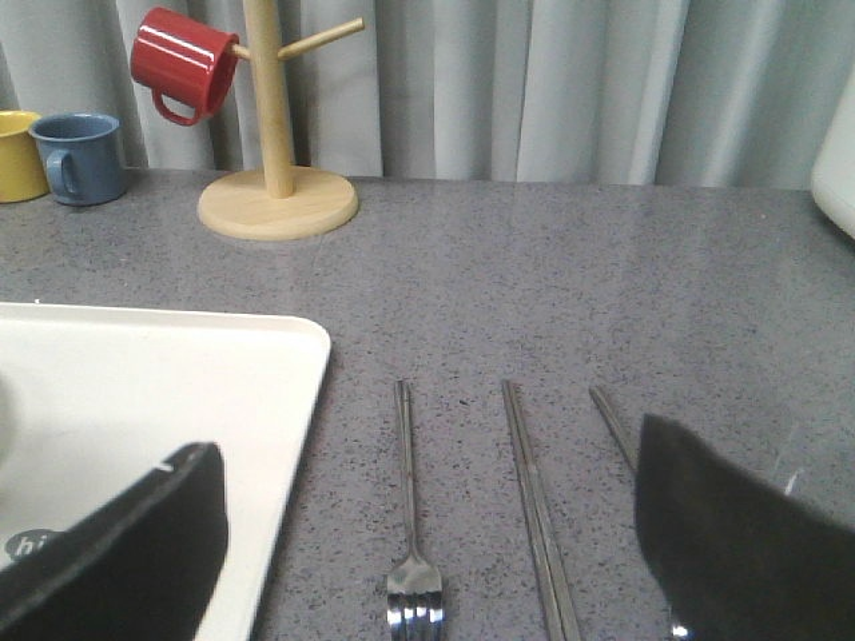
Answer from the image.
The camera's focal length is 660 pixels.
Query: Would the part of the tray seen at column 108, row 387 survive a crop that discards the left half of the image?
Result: no
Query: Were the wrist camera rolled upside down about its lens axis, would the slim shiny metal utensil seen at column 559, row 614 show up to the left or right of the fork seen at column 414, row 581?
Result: left
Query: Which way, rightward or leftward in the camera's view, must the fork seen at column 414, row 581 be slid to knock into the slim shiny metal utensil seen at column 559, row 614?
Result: rightward
